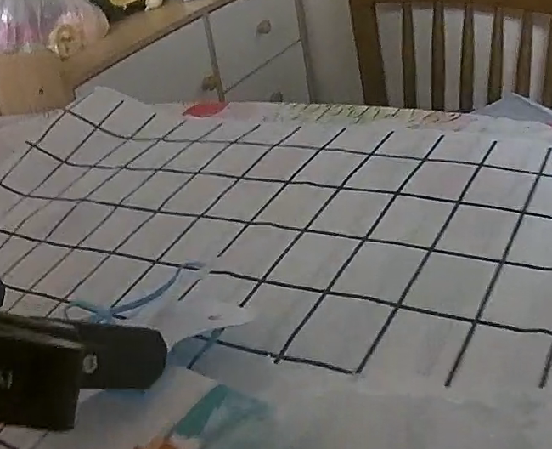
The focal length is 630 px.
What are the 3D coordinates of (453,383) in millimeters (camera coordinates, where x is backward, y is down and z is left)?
(-241, 63, -71)

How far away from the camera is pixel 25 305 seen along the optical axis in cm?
36.4

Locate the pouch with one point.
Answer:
(197, 309)

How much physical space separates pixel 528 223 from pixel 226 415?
7.74 inches

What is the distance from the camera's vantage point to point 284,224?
37.0cm

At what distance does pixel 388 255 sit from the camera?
0.324 metres

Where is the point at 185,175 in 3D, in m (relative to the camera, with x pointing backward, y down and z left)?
(-0.455, -0.036, 0.066)

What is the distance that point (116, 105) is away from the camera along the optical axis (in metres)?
0.571

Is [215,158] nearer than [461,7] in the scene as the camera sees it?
Yes

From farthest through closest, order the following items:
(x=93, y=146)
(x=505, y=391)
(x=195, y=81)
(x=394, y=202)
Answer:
(x=195, y=81) > (x=93, y=146) > (x=394, y=202) > (x=505, y=391)

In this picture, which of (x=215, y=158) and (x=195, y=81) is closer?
(x=215, y=158)

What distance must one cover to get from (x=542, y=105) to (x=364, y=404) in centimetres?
80.9

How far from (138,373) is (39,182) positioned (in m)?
0.384

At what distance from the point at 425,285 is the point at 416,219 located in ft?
0.195

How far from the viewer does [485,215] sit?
0.336 m

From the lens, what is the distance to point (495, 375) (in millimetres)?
239

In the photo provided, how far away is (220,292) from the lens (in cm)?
32.9

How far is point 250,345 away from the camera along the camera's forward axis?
0.288 m
